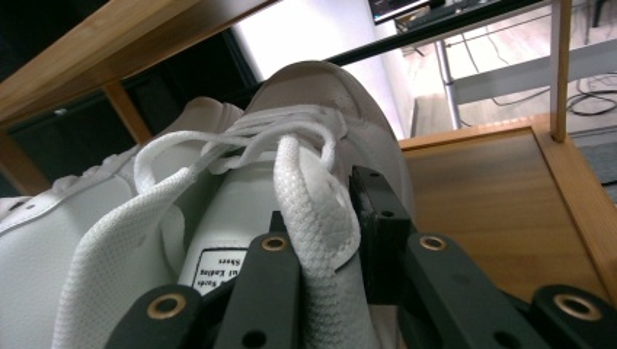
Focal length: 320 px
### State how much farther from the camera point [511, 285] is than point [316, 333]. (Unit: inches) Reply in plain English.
Just about 3.8 in.

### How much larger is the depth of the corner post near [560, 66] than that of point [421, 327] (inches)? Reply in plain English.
The gap is 6.3 in.

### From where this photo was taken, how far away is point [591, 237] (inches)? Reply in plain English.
6.7 in.

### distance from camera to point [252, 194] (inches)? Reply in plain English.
5.1 in from the camera.

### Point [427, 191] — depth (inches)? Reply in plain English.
Point [427, 191] sits about 10.2 in away.

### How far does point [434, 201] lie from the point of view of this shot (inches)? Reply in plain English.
Its depth is about 9.6 in.

